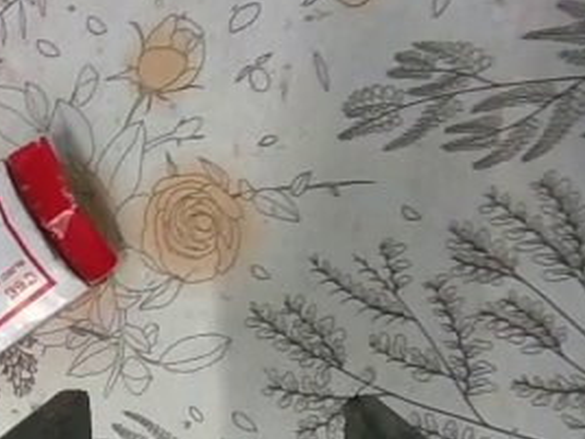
How far away does the spot at <518, 313> sit from the point where this was shot? In inches, please. Answer in JSON. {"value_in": 6.9}
Distance between the spot at <365, 42> and the spot at <481, 186> please
In inches, please. Answer in JSON. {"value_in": 1.5}
Give me the range from the camera to the spot at <481, 186>. In inches, please. Answer in JSON. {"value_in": 7.0}
Quick one: depth of the spot at <365, 42>? In inches, please. Answer in JSON. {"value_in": 7.2}
Measure the spot at <223, 359> to the spot at <505, 114>, straight line. In inches, please. Answer in JSON. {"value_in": 3.3}
